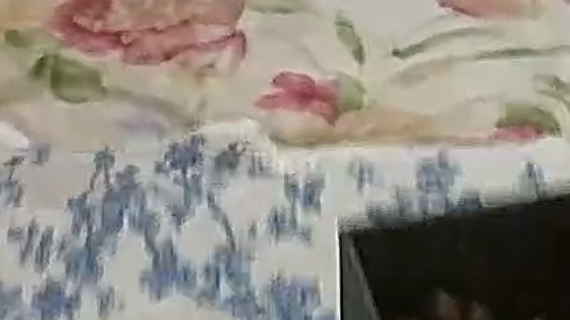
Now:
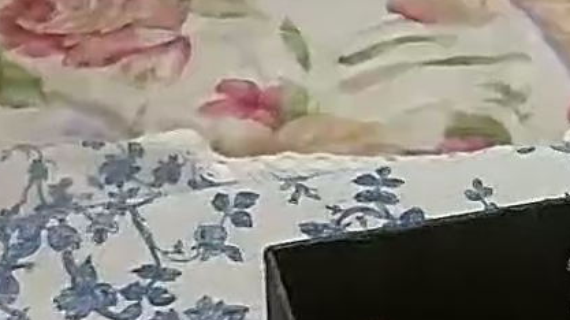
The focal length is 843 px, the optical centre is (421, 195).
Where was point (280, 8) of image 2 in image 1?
[333, 4]
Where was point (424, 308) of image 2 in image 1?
[486, 281]
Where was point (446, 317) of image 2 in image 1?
[505, 289]
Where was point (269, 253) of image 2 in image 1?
[344, 233]
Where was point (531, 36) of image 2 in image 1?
out of view
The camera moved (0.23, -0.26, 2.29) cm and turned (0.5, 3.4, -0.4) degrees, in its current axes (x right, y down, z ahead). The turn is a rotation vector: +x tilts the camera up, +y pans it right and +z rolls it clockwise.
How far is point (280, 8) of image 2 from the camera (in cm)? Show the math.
Same point in image 1: (333, 4)
Lens distortion: small
With the camera's turn undone = (333, 4) rotated by (-0.5, -3.4, 0.4) degrees = (284, 9)
Disparity in x = 284 - 280 = 4 px, too small to triangulate
Depth: about 102.7 cm
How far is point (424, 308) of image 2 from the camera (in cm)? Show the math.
Same point in image 1: (486, 281)
Lens distortion: small
With the camera's turn undone = (486, 281) rotated by (-0.5, -3.4, 0.4) degrees = (435, 288)
Disparity in y = 288 - 308 = -20 px
Pixels from centre = 288 - 195 = 93 px
Depth = (focal length * move down - pixels from centre * move ahead) / disparity = (843 * (-0.26) - 93 * 2.29) / (-20) = (-219.18 - 212.97) / (-20) = -432.15 / (-20) = 21.6 cm
